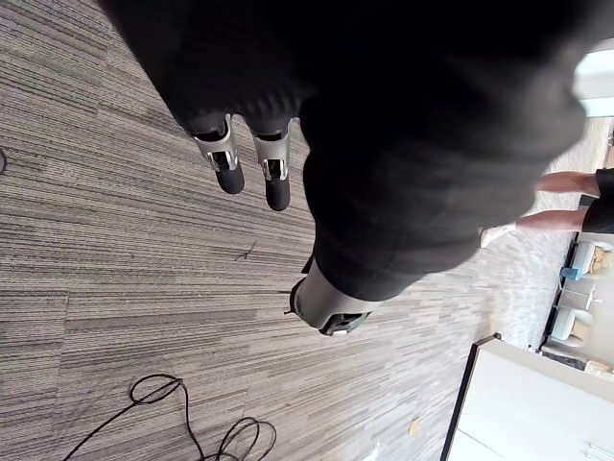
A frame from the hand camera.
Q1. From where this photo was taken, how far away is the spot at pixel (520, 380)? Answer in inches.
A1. 93.1

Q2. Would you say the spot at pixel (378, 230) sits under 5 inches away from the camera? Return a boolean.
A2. true

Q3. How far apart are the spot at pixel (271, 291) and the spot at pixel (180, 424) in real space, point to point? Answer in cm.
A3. 41.7

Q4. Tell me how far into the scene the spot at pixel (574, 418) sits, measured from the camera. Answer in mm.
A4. 2118

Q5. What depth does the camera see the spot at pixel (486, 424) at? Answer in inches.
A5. 99.1

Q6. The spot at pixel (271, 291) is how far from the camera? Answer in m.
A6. 0.891

